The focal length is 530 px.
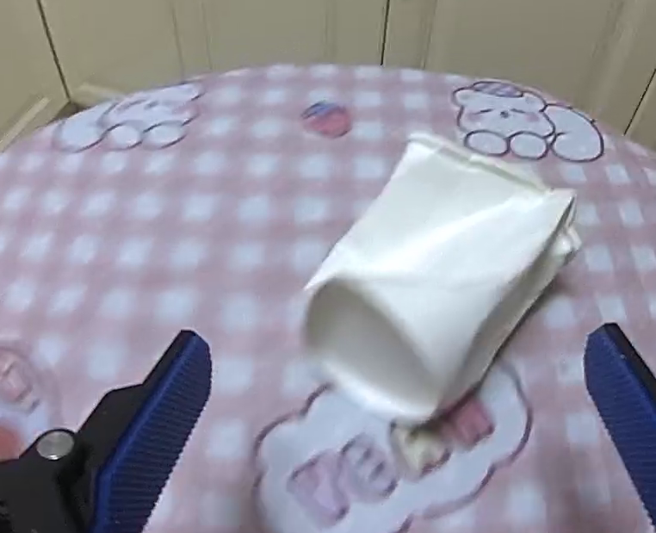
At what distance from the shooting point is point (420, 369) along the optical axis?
13.6 centimetres

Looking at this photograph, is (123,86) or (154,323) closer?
(154,323)

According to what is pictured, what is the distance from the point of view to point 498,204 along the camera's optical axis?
16.5 cm

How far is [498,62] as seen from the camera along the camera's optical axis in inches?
27.61

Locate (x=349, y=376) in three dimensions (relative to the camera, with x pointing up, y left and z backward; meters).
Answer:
(-0.035, -0.006, -0.167)

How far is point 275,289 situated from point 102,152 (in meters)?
0.12

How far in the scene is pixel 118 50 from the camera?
3.196ft

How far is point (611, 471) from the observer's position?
154mm

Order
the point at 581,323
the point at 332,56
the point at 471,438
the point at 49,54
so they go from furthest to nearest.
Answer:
1. the point at 49,54
2. the point at 332,56
3. the point at 581,323
4. the point at 471,438

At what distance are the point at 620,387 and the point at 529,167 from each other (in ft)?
0.52

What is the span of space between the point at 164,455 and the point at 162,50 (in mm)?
991

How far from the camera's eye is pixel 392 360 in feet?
0.47

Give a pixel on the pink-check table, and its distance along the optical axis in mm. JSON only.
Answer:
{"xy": [46, 237], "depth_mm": 208}

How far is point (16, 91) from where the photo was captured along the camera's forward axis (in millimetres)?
1033

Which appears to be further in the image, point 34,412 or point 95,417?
point 34,412

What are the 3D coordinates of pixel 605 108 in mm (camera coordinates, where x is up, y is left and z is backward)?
(228, -411, -686)

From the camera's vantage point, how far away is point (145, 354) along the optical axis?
182mm

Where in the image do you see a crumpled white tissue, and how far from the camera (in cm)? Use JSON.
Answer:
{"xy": [442, 275], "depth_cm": 14.6}

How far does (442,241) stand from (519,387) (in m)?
0.06
